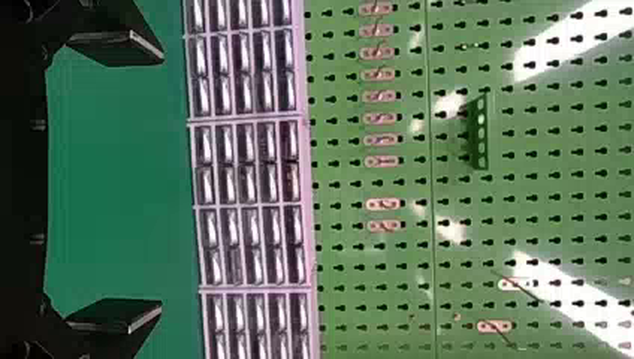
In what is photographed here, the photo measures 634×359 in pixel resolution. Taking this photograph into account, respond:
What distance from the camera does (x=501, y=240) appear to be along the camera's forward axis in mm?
739

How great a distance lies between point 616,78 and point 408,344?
2.492ft

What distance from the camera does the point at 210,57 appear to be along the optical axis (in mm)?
615

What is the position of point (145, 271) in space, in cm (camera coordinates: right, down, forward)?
(-25.7, 13.3, 47.8)

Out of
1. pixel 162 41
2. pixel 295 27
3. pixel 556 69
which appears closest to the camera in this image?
pixel 162 41

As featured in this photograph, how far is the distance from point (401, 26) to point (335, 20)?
0.151 meters

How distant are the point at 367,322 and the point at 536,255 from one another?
16.57 inches

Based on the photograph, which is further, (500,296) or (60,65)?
(500,296)

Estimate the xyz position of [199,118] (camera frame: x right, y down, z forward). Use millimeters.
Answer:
(-230, -123, 625)

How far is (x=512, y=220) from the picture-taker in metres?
0.741

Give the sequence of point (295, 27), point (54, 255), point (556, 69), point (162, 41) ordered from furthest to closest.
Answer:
point (556, 69) → point (295, 27) → point (162, 41) → point (54, 255)

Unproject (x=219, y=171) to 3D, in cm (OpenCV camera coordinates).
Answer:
(-19.2, -2.2, 62.5)

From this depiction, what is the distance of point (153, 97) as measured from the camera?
528mm

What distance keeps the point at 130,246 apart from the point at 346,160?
0.472 meters

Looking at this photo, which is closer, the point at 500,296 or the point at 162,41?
the point at 162,41

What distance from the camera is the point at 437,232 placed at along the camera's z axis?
751 mm

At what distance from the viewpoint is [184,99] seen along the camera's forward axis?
62.3 cm

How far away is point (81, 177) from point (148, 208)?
5.15 inches

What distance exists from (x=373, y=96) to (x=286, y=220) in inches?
13.90

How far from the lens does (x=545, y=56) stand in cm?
71.0

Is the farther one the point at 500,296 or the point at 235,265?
the point at 500,296

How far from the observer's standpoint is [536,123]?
71.9 cm

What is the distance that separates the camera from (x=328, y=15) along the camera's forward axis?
0.755 meters
